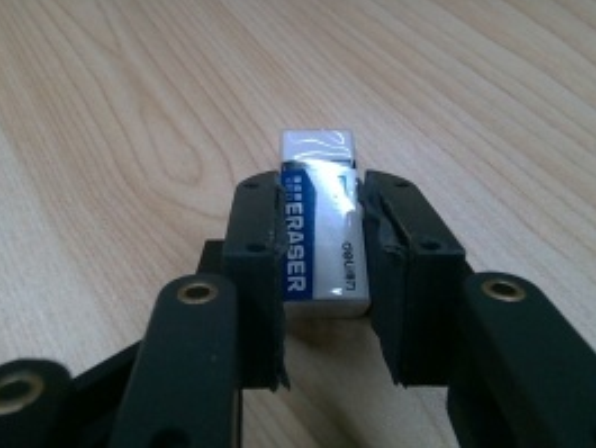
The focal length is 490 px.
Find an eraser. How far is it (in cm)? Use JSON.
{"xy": [322, 230], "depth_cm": 8.6}
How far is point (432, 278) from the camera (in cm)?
6.8
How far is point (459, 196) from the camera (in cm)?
12.2
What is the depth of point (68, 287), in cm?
10.9
